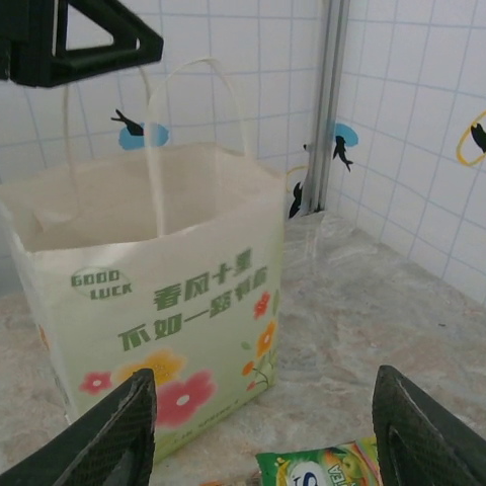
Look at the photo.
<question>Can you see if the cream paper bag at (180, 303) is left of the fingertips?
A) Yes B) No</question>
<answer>A) Yes</answer>
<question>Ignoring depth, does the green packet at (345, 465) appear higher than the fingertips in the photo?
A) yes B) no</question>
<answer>B) no</answer>
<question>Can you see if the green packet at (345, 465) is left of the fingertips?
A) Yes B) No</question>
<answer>B) No</answer>
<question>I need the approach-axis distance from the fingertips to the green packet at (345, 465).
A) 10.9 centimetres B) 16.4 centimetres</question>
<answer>B) 16.4 centimetres</answer>
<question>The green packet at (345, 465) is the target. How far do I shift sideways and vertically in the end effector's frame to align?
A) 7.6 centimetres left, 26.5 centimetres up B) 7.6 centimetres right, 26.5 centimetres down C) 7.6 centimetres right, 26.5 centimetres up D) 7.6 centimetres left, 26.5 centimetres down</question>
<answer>B) 7.6 centimetres right, 26.5 centimetres down</answer>
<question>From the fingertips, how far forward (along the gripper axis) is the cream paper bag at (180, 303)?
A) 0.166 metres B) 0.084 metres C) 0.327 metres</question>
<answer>A) 0.166 metres</answer>
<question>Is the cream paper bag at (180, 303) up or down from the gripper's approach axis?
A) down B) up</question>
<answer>A) down</answer>
